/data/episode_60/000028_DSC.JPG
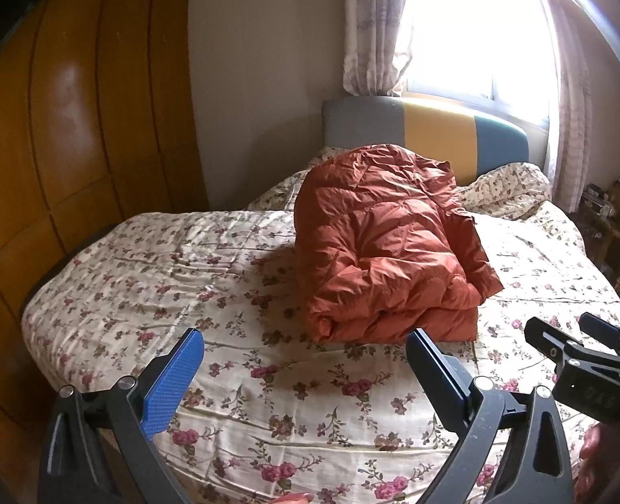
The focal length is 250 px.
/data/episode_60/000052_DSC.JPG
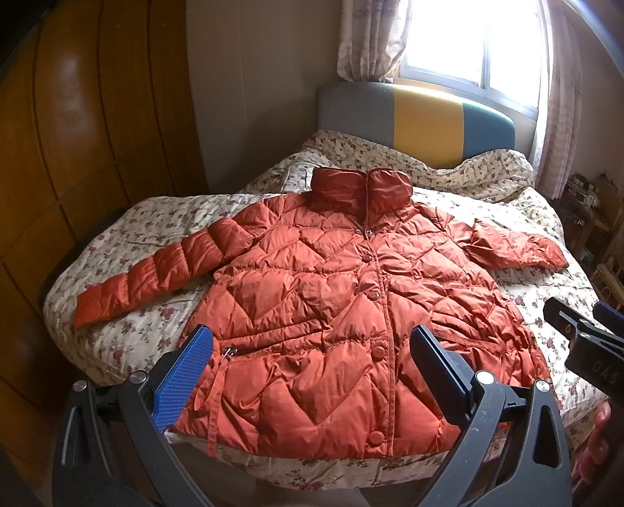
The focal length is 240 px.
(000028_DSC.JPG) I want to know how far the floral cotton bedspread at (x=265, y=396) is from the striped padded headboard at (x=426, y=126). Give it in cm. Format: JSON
{"answer_cm": 120.5}

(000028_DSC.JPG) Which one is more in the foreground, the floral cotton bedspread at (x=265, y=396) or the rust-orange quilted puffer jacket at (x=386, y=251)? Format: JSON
{"answer": "floral cotton bedspread"}

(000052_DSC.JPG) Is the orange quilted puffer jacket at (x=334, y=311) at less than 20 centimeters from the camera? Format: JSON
{"answer": false}

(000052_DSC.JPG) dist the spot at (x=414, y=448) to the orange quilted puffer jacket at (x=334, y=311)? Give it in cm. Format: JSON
{"answer_cm": 21.1}

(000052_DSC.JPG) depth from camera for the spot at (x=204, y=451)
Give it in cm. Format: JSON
{"answer_cm": 18.8}

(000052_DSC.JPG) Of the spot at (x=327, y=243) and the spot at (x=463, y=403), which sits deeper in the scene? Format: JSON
{"answer": "spot at (x=327, y=243)"}

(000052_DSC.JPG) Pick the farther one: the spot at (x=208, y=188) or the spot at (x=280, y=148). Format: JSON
{"answer": "spot at (x=208, y=188)"}

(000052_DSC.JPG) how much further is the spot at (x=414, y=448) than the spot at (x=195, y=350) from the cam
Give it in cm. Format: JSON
{"answer_cm": 7.9}

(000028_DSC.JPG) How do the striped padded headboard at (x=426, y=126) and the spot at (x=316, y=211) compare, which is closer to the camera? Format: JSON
{"answer": "spot at (x=316, y=211)"}

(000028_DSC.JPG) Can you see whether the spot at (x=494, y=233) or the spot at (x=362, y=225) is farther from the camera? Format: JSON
{"answer": "spot at (x=494, y=233)"}

